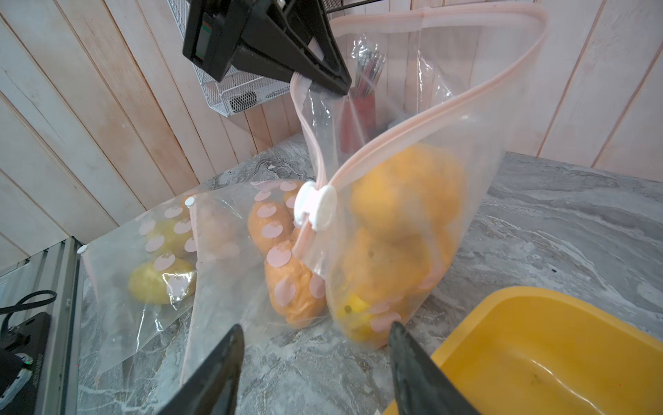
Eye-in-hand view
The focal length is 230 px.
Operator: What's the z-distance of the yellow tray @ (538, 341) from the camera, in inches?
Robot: roughly 7.5 inches
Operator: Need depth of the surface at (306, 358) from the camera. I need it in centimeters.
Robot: roughly 24.1 centimeters
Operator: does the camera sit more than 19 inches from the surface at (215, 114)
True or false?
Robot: true
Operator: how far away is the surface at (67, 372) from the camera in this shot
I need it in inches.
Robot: roughly 11.0 inches
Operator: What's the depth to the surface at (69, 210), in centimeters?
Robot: roughly 49.6 centimeters
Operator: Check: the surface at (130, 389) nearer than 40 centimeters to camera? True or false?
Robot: true
